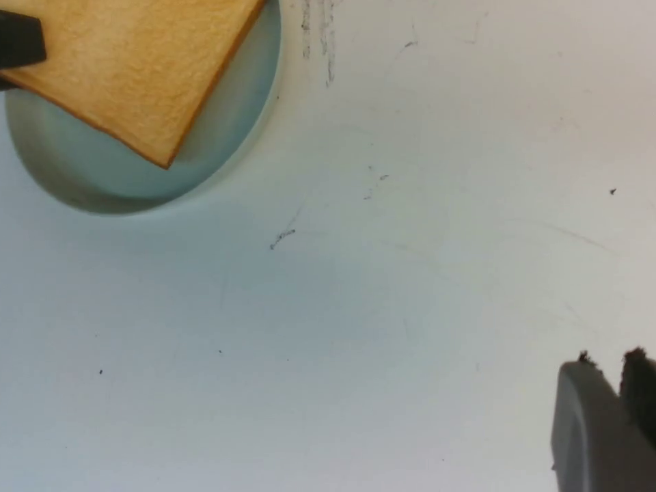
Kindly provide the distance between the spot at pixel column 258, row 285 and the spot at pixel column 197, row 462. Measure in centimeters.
9.9
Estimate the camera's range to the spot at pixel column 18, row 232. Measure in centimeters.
40.8
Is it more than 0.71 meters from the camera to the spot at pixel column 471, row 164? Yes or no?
no
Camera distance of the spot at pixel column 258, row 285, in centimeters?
33.7
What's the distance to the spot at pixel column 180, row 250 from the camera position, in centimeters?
36.0
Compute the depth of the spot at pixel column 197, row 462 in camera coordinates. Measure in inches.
13.1
